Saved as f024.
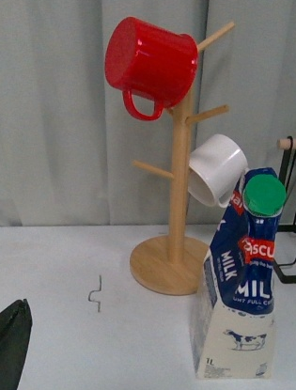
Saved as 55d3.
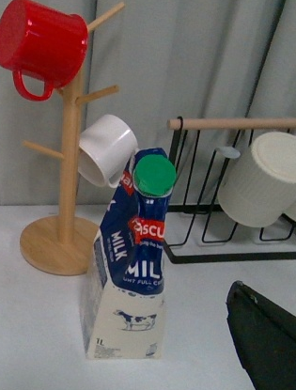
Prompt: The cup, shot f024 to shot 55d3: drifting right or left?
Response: Left

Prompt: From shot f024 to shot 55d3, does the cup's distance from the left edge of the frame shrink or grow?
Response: Shrink

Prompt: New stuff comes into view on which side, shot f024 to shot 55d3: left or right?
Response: Right

